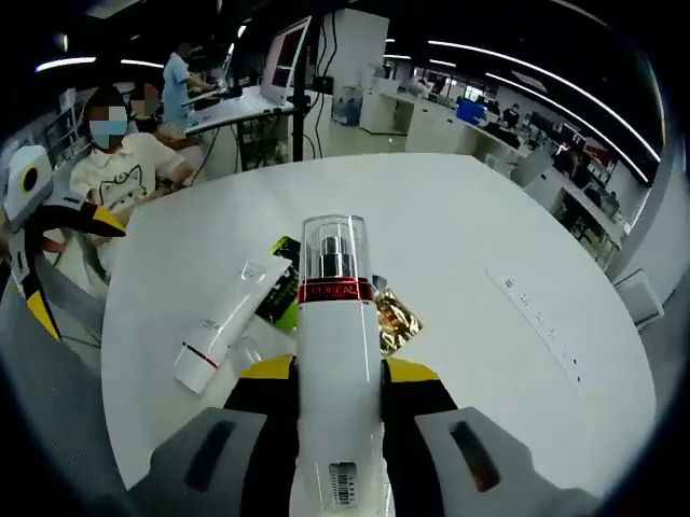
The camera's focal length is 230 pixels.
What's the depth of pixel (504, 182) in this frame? Somewhere near 65.0 centimetres.
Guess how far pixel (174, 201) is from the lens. Looks like 37.4 centimetres.
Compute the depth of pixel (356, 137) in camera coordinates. I'd say 304.3 centimetres.
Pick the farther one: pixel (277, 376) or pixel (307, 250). The farther one is pixel (307, 250).
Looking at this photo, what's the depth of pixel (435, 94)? I'd say 360.0 centimetres.
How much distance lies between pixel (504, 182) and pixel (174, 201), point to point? Approximately 100.2 centimetres.
